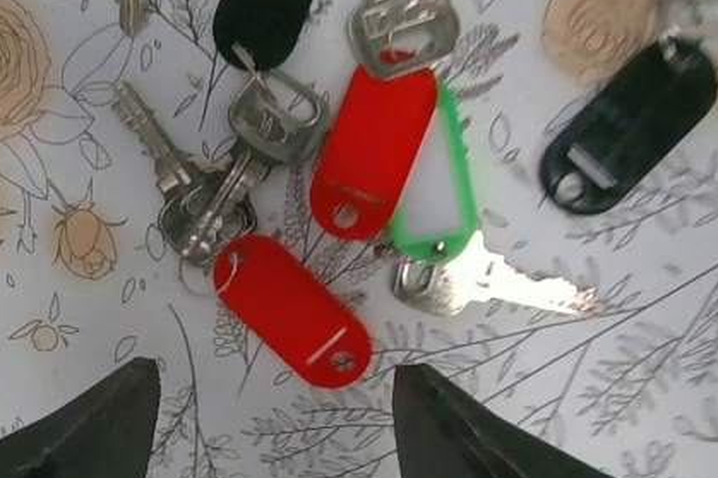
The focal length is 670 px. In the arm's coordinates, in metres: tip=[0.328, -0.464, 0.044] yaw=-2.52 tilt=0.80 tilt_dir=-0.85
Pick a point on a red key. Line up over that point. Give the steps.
Red key: pixel (263, 283)
Where the gripper would land: (283, 353)
Error right in the image ≈ -0.005 m
Error up in the image ≈ 0.018 m
Image right, in the arm's axes = (cos(yaw), sin(yaw)) = (cos(-2.52), sin(-2.52)) = (-0.813, -0.582)
Image up, in the arm's axes = (-sin(yaw), cos(yaw)) = (0.582, -0.813)
Move = error right × image right + error up × image up = -0.005 × (-0.813, -0.582) + 0.018 × (0.582, -0.813) = (0.015, -0.012) m
Goal = tip + move = (0.328, -0.464) + (0.015, -0.012) = (0.343, -0.476) m
Length of the move = √(0.015² + (-0.012)²) = 0.019 m
Already lined up (within 0.02 m)? 0.019 < 0.02, so yes
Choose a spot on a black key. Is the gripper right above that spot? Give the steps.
Black key: pixel (664, 93)
Where the gripper would land: (283, 353)
Error right in the image ≈ 0.091 m
Error up in the image ≈ 0.065 m
Image right, in the arm's axes = (cos(yaw), sin(yaw)) = (cos(-2.52), sin(-2.52)) = (-0.813, -0.582)
Image up, in the arm's axes = (-sin(yaw), cos(yaw)) = (0.582, -0.813)
Move = error right × image right + error up × image up = 0.091 × (-0.813, -0.582) + 0.065 × (0.582, -0.813) = (-0.036, -0.106) m
Goal = tip + move = (0.328, -0.464) + (-0.036, -0.106) = (0.292, -0.570) m
Length of the move = √((-0.036)² + (-0.106)²) = 0.112 m
Lined up (within 0.02 m)? 0.112 ≥ 0.02, so no
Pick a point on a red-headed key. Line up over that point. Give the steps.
Red-headed key: pixel (384, 115)
Where the gripper would land: (283, 353)
Error right in the image ≈ 0.024 m
Error up in the image ≈ 0.060 m
Image right, in the arm's axes = (cos(yaw), sin(yaw)) = (cos(-2.52), sin(-2.52)) = (-0.813, -0.582)
Image up, in the arm's axes = (-sin(yaw), cos(yaw)) = (0.582, -0.813)
Move = error right × image right + error up × image up = 0.024 × (-0.813, -0.582) + 0.060 × (0.582, -0.813) = (0.015, -0.063) m
Goal = tip + move = (0.328, -0.464) + (0.015, -0.063) = (0.343, -0.527) m
Length of the move = √(0.015² + (-0.063)²) = 0.065 m
Already lined up (within 0.02 m)? 0.065 ≥ 0.02, so no
